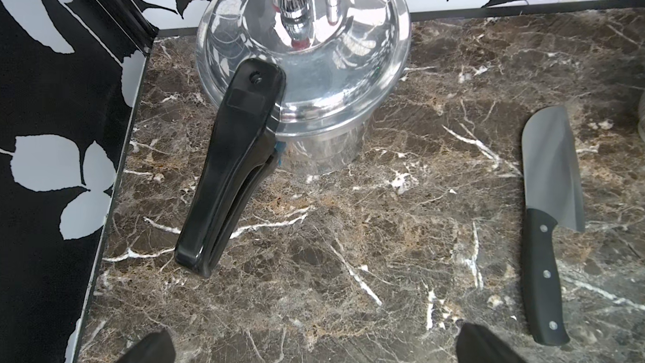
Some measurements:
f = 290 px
Input: If you had to nudge the long black handle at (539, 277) out of the gripper's reach, which direction, right or left, in the camera frame would you nudge it?
Output: Right
Input: If someone blew on the long black handle from the side facing the middle of the photo, which way would it drift in the image, right or left?
Output: Right
